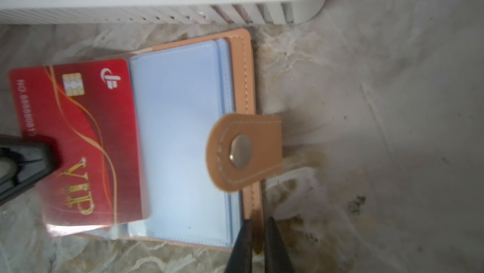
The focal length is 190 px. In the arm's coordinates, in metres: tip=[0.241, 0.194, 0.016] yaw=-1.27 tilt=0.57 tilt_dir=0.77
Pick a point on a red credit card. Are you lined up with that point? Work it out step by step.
Red credit card: at (73, 100)
Going straight down, the gripper lands at: (261, 226)
Gap right in the picture: about -0.100 m
Gap up in the picture: about 0.059 m
Picture right, in the arm's axes = (cos(yaw), sin(yaw)) = (cos(-1.27), sin(-1.27)) = (0.296, -0.955)
Picture up, in the arm's axes = (-sin(yaw), cos(yaw)) = (0.955, 0.296)
Move = gap right * picture right + gap up * picture up = -0.100 * (0.296, -0.955) + 0.059 * (0.955, 0.296) = (0.027, 0.113) m
Goal = tip + move = (0.241, 0.194) + (0.027, 0.113) = (0.268, 0.307) m
Distance to move = sqrt(0.027^2 + 0.113^2) = 0.116 m
Lined up (within 0.02 m)? 0.116 >= 0.02, so no
